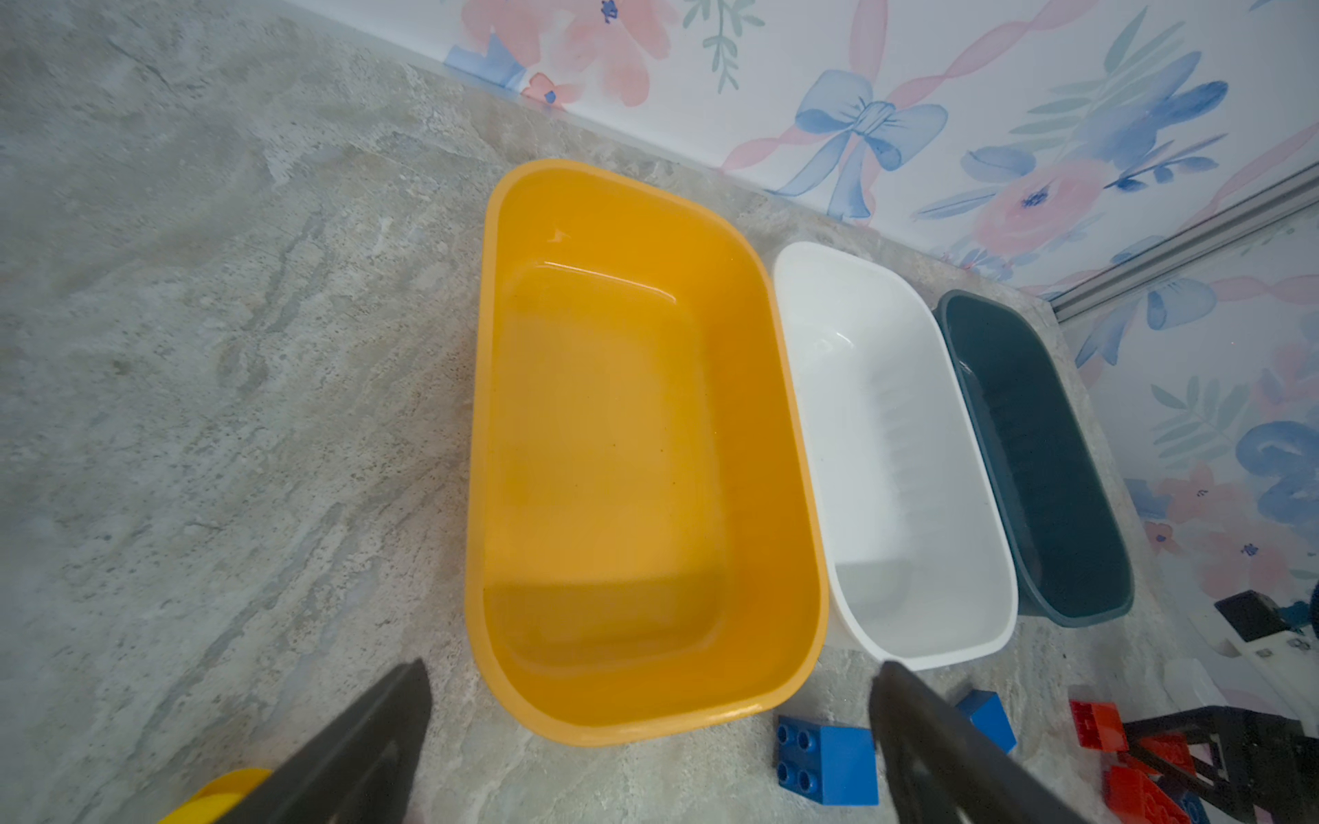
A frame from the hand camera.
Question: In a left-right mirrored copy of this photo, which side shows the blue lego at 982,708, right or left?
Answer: Left

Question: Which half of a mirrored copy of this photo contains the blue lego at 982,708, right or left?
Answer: Left

